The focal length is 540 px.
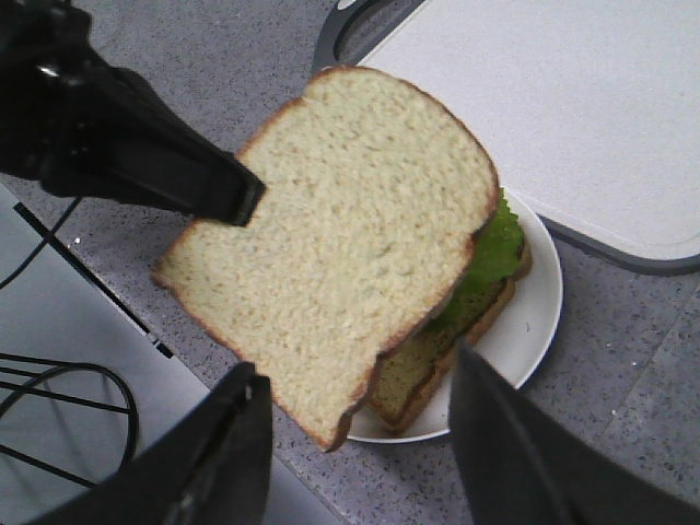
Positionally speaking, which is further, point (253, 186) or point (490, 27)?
point (490, 27)

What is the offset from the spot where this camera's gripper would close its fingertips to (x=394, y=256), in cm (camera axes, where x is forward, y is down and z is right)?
(9.2, -2.9, 1.6)

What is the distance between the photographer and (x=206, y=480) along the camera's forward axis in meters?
0.072

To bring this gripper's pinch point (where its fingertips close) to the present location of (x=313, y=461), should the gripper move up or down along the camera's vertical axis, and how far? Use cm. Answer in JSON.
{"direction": "down", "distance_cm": 8.0}

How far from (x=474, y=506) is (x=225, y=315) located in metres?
0.147

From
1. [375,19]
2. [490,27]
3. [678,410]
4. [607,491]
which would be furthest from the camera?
[375,19]

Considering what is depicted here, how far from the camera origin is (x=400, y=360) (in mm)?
283

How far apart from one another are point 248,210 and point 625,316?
0.207m

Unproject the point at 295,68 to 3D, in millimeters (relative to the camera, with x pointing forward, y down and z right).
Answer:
(498, -167, -47)

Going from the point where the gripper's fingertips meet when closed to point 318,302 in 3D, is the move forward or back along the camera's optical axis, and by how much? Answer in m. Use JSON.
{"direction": "forward", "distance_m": 0.094}

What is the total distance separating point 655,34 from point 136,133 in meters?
0.378

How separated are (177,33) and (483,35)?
1.090 ft

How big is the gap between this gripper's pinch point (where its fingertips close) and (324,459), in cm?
18.7

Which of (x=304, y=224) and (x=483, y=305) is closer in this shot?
(x=304, y=224)

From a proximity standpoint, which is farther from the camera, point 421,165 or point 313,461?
point 313,461

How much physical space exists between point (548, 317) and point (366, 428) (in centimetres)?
11.0

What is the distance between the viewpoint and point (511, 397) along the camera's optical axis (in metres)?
0.091

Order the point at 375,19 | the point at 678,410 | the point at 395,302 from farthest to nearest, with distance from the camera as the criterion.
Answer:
the point at 375,19 > the point at 678,410 > the point at 395,302

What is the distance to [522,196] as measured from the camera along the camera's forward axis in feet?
1.130

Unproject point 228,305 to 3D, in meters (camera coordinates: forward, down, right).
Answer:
(0.221, 0.023, -0.049)

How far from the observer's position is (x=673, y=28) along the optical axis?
39.7cm

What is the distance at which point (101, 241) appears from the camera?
42.6 cm

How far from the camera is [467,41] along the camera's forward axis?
450 millimetres

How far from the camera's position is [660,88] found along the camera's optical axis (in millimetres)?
367

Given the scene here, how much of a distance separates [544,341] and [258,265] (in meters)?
0.150

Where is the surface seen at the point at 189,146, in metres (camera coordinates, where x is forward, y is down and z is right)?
(0.219, -0.042, -0.064)

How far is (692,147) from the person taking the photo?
33.2 centimetres
